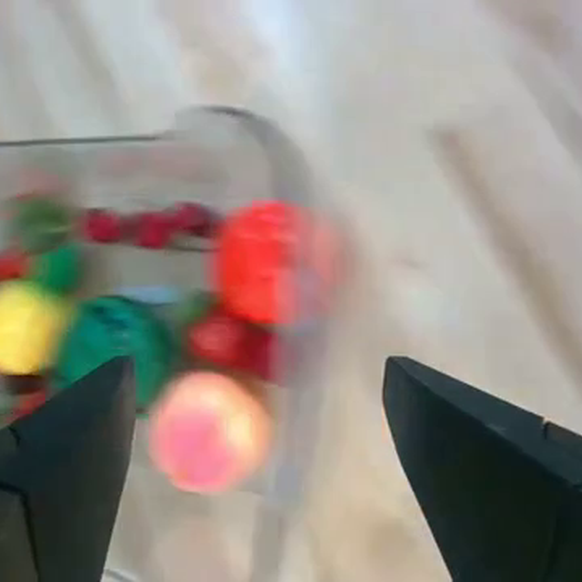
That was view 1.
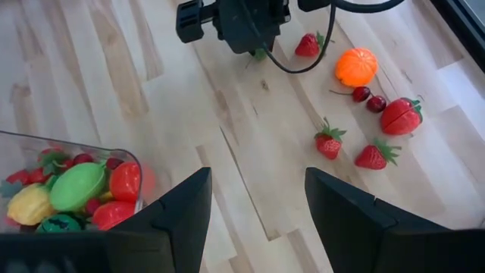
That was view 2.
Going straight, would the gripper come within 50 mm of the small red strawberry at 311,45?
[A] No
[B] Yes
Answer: A
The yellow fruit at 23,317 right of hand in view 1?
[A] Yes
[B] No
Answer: B
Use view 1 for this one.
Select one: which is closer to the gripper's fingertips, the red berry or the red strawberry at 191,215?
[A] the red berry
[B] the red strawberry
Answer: B
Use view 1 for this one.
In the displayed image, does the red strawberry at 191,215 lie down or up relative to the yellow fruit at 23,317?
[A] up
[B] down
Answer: A
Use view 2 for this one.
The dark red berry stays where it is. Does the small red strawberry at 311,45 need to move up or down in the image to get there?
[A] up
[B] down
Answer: B
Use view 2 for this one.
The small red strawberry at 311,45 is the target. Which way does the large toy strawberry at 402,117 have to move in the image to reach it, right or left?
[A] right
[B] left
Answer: B
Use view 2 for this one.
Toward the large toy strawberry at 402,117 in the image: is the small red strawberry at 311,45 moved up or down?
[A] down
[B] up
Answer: A
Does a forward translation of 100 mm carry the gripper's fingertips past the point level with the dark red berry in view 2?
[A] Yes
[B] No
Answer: B
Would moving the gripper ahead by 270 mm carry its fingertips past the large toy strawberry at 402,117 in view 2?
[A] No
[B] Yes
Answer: B
